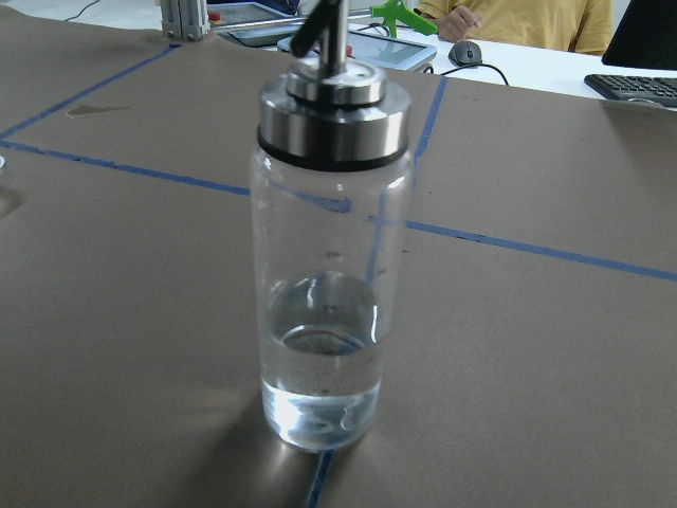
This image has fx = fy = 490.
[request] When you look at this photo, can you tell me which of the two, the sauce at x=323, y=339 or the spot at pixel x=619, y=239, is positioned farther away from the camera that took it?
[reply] the spot at pixel x=619, y=239
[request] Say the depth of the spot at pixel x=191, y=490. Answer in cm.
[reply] 21.9 cm
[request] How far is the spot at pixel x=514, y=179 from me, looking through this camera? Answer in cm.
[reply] 47.8 cm
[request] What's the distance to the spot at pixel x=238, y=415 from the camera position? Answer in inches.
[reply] 9.9 in
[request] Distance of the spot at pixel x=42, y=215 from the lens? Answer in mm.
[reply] 375 mm
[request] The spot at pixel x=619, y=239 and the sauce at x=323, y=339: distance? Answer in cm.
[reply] 32.2 cm
